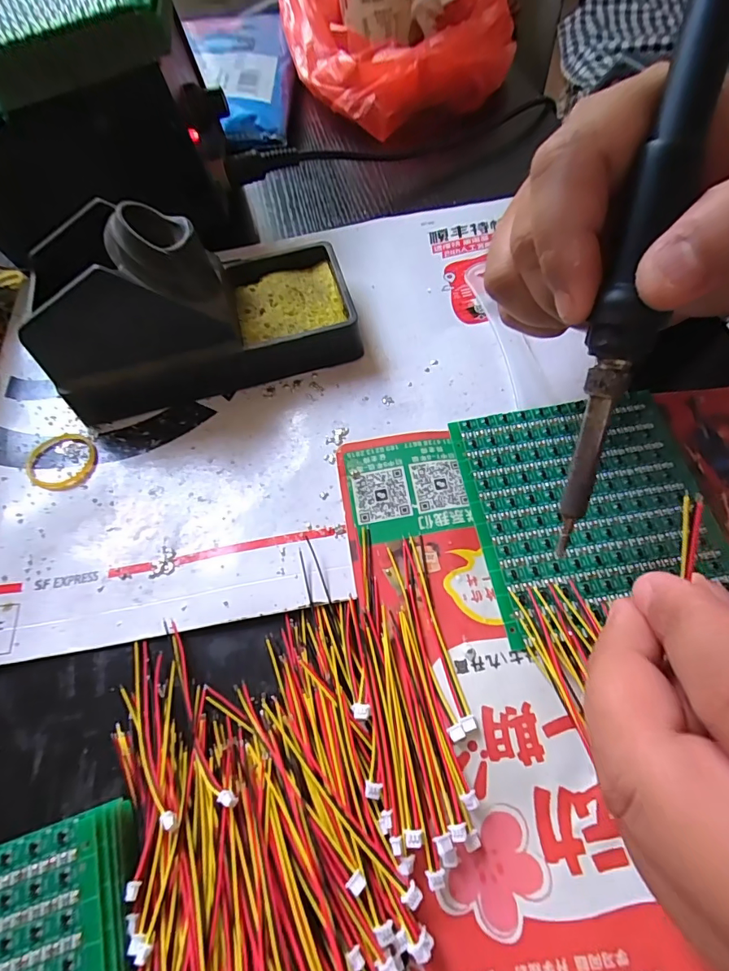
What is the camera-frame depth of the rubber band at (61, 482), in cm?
22.6
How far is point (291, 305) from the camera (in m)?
0.243
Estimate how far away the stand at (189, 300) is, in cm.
22.5
